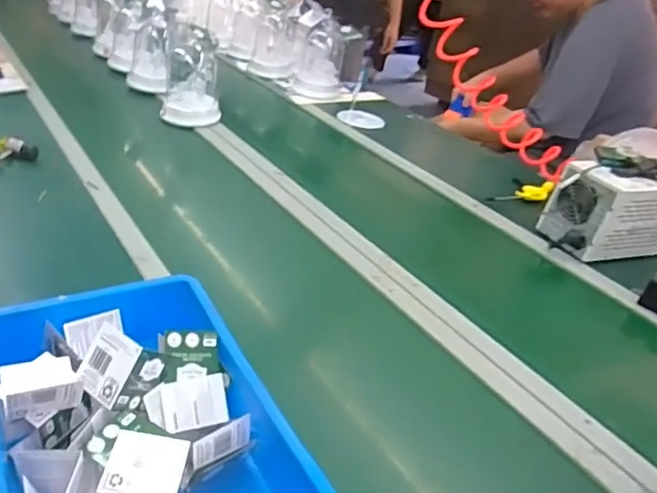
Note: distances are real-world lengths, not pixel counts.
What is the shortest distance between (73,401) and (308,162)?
143.5cm

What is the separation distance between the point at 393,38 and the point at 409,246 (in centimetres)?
126.0

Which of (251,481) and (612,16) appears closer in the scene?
(251,481)

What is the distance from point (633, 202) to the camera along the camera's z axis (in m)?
1.07

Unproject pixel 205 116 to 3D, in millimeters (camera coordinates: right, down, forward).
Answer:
(-305, -315, 1340)

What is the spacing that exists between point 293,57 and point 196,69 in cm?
60.1

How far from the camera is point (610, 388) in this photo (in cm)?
113.3

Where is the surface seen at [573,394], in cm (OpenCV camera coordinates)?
(47.0, 29.6, 120.1)

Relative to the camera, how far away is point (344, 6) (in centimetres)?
246.0

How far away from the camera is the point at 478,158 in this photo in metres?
1.76

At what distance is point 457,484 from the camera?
47.73 inches

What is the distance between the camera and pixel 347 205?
71.88 inches

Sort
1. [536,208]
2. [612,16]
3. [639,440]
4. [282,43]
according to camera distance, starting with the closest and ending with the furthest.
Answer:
[639,440]
[536,208]
[612,16]
[282,43]

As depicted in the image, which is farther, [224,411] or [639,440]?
[639,440]

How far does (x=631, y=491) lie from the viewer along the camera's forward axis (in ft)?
2.25

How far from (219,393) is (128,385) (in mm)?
113

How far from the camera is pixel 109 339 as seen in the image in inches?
21.42

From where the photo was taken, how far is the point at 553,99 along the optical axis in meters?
1.72

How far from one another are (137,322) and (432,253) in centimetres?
114.3

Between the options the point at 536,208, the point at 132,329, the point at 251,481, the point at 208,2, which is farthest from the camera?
the point at 208,2

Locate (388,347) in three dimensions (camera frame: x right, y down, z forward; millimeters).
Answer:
(129, 239, 1342)

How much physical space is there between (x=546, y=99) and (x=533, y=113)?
0.10m

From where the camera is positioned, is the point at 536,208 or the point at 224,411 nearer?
the point at 224,411
